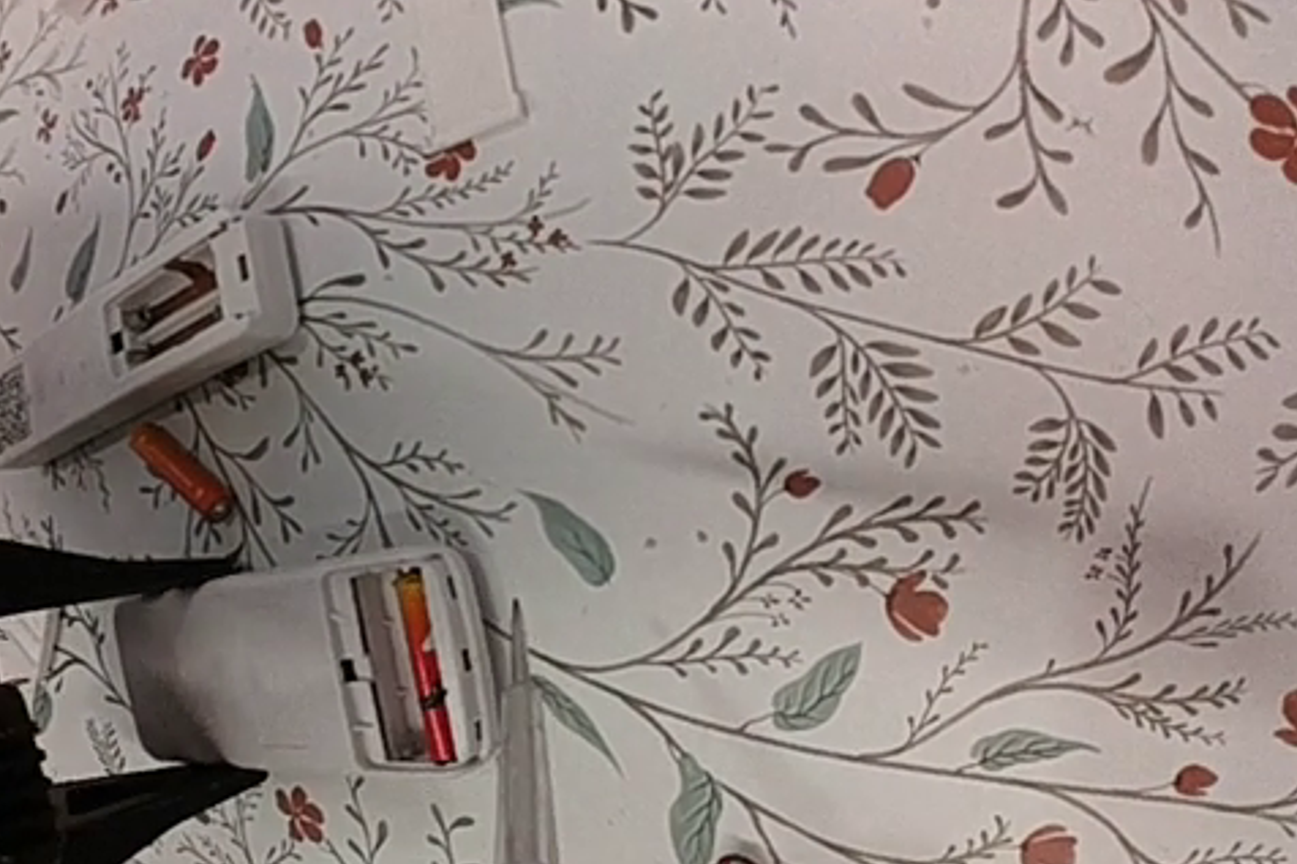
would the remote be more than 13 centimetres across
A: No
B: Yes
A
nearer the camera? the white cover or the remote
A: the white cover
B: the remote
A
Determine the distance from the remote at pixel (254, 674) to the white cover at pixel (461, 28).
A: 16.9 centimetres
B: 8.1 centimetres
A
